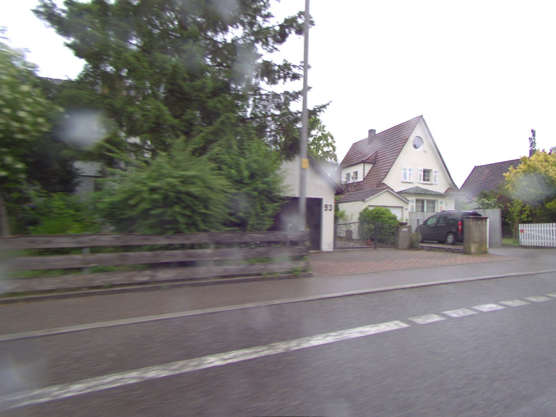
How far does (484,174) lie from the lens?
138ft

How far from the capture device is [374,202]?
65.6 feet

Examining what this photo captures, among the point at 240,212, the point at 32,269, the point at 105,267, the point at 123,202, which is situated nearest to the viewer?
the point at 32,269

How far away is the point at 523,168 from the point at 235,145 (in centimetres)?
1449

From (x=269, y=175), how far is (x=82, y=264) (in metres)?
4.20

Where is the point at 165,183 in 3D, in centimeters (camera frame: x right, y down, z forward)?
(-200, -43, 622)

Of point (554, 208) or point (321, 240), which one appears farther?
point (554, 208)

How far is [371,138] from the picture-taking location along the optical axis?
37.1 metres

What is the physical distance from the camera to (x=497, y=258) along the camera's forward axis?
953 centimetres

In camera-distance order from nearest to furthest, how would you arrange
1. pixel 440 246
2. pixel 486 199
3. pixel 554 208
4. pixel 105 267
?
pixel 105 267
pixel 440 246
pixel 554 208
pixel 486 199

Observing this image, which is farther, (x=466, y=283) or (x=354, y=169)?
(x=354, y=169)

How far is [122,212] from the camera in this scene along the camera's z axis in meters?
7.12

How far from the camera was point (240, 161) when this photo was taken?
26.6 feet

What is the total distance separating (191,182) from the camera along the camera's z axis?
21.3 feet

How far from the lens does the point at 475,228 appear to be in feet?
38.4

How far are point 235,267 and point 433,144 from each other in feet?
97.3

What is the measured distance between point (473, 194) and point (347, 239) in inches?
1059

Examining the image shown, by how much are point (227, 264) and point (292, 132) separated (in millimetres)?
5209

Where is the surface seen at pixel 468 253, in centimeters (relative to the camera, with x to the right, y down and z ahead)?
(591, 134, 1036)

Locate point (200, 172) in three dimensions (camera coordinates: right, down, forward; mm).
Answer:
(-1479, -655, 6599)

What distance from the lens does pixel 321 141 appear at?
4515 cm

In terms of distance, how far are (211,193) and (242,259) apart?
5.21 ft

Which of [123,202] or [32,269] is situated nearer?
[32,269]
